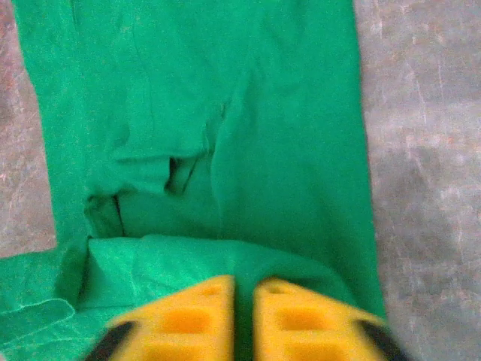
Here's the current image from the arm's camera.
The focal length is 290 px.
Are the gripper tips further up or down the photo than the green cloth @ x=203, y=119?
In the photo, the gripper tips appear further down.
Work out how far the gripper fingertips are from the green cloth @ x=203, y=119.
It measures 120mm.
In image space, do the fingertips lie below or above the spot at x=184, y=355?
The fingertips appear above the spot at x=184, y=355 in the image.
